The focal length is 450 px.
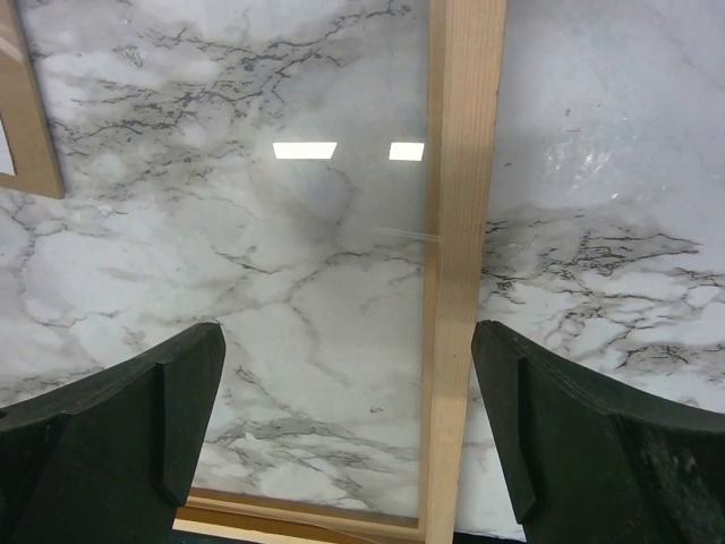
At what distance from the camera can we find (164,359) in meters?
0.108

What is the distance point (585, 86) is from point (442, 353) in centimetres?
10.2

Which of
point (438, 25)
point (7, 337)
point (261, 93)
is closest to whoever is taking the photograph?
point (438, 25)

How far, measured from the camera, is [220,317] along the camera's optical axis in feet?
0.693

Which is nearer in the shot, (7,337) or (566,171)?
(566,171)

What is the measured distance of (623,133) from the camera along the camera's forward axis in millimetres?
139

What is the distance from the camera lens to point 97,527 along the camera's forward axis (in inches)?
3.14

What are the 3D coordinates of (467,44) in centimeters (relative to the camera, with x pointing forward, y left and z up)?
(11.4, -2.6, 5.9)

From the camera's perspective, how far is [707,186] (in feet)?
0.471

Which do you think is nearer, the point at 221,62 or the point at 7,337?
the point at 221,62

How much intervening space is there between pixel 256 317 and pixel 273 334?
12 mm

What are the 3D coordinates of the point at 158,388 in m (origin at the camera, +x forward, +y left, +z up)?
(0.102, 0.048, -0.026)

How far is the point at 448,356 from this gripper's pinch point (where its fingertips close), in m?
0.045

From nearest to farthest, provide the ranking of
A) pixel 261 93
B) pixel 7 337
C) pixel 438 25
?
1. pixel 438 25
2. pixel 261 93
3. pixel 7 337

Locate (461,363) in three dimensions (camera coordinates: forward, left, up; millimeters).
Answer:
(172, -37, -34)

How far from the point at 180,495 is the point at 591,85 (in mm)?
165

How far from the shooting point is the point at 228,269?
0.640 ft

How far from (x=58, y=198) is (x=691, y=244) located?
25.0 centimetres

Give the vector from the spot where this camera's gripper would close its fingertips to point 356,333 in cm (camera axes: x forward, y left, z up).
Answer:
(5.3, -0.2, -0.7)

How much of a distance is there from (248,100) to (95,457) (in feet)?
0.393

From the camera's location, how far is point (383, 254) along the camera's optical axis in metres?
0.178

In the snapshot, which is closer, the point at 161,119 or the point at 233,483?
the point at 161,119

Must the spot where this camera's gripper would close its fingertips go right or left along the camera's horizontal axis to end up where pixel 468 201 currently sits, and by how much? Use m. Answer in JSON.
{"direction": "right", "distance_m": 0.038}

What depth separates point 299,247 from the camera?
0.599ft

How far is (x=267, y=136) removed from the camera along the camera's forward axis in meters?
0.160

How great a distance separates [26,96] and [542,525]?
0.214 m

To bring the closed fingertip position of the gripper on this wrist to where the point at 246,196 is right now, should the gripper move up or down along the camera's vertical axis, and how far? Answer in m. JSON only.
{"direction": "up", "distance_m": 0.050}
